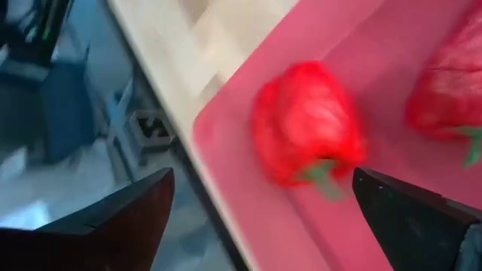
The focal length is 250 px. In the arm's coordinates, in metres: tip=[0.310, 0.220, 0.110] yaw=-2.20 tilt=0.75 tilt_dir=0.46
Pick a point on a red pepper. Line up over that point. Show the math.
Red pepper: at (308, 135)
Going straight down, the gripper lands at: (318, 163)
Gap right in the picture ~ -0.004 m
Gap up in the picture ~ 0.018 m
Picture right, in the arm's axes = (cos(yaw), sin(yaw)) = (cos(-2.20), sin(-2.20)) = (-0.589, -0.808)
Picture up, in the arm's axes = (-sin(yaw), cos(yaw)) = (0.808, -0.589)
Move = gap right * picture right + gap up * picture up = -0.004 * (-0.589, -0.808) + 0.018 * (0.808, -0.589) = (0.017, -0.007) m
Goal = tip + move = (0.310, 0.220) + (0.017, -0.007) = (0.327, 0.213) m
Length of the move = sqrt(0.017**2 + (-0.007)**2) = 0.018 m
Lined up before the move (within 0.02 m)? 0.018 < 0.02, so yes
